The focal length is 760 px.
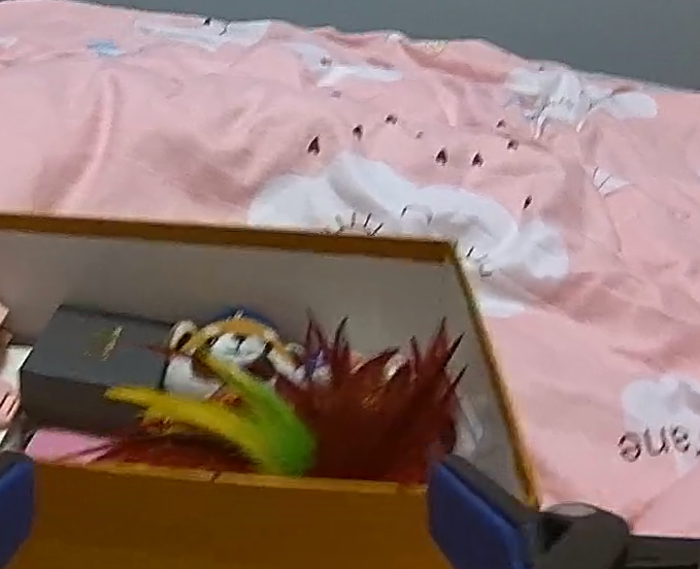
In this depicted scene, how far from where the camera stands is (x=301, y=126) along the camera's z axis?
0.629 meters

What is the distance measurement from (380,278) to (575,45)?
186.3 centimetres

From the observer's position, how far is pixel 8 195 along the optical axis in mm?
533

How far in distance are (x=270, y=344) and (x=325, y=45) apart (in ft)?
2.015

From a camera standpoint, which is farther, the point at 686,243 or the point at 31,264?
the point at 686,243

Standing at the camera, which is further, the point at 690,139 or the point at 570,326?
the point at 690,139

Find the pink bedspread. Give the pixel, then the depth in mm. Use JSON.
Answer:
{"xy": [661, 249], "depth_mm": 618}

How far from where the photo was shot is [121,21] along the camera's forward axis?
108.6 cm

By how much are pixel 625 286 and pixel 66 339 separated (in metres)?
0.381

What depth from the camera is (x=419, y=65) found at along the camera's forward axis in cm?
103.1

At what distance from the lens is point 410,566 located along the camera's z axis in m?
0.246

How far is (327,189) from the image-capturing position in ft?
1.987

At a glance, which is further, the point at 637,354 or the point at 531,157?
the point at 531,157

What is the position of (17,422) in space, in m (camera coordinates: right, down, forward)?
(-0.175, 0.074, 0.378)

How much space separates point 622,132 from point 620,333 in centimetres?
44.8

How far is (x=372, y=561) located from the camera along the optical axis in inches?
9.63

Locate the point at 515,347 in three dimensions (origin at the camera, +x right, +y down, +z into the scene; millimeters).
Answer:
(108, 41, 494)

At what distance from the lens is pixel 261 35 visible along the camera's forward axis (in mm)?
1002
